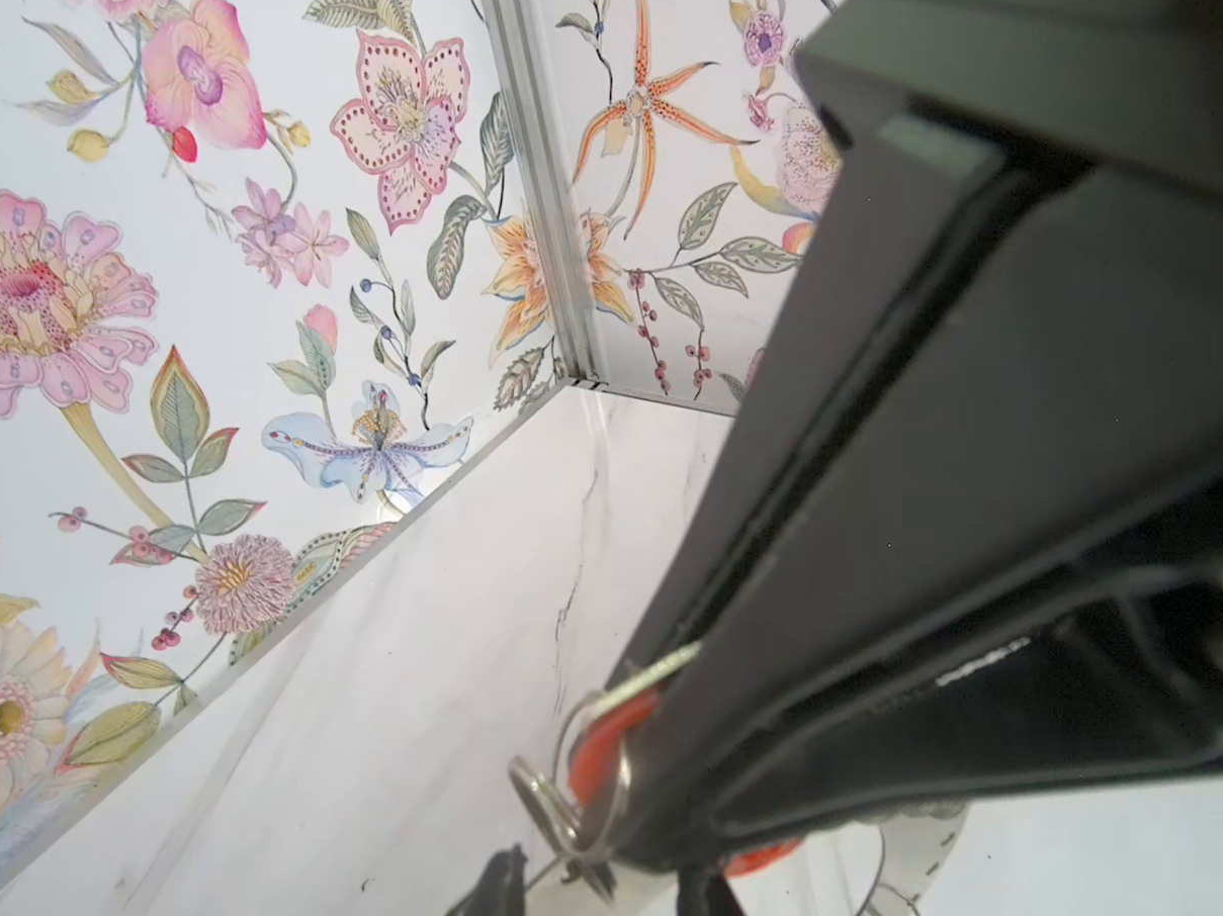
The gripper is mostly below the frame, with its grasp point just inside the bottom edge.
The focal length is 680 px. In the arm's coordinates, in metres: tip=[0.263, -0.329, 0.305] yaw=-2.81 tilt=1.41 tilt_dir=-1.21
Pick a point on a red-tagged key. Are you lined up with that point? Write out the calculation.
Red-tagged key: pixel (602, 733)
Where the gripper would land if lowered vertically: below the image
Gap right in the image ~ 0.007 m
Gap up in the image ~ 0.004 m
Image right, in the arm's axes = (cos(yaw), sin(yaw)) = (cos(-2.81), sin(-2.81)) = (-0.946, -0.326)
Image up, in the arm's axes = (-sin(yaw), cos(yaw)) = (0.326, -0.946)
Move = gap right * image right + gap up * image up = 0.007 * (-0.946, -0.326) + 0.004 * (0.326, -0.946) = (-0.005, -0.006) m
Target = tip + move = (0.263, -0.329) + (-0.005, -0.006) = (0.258, -0.335) m
Distance to move = sqrt((-0.005)**2 + (-0.006)**2) = 0.008 m
Lined up (within 0.02 m)? 0.008 < 0.02, so yes
